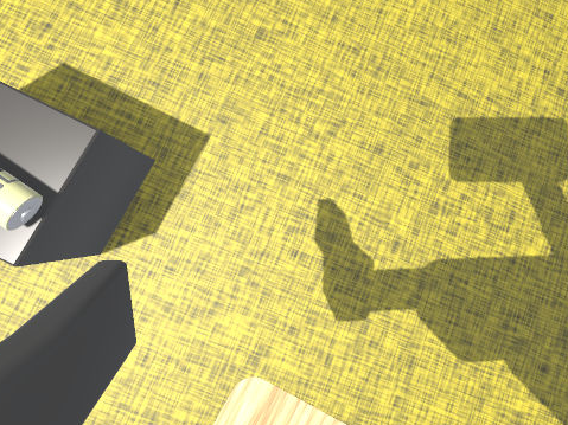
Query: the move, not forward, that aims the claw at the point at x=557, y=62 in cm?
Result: Right 13.0 centimetres / up 4.0 centimetres
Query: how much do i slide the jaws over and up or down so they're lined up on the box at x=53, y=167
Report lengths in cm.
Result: Left 10.7 centimetres / up 1.1 centimetres
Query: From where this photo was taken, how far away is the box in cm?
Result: Approx. 16.8 centimetres
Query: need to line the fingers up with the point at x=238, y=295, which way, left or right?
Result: Left
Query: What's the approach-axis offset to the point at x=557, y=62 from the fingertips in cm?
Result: Approx. 20.3 centimetres
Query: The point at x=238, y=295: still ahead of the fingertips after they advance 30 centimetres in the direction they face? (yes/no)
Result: No
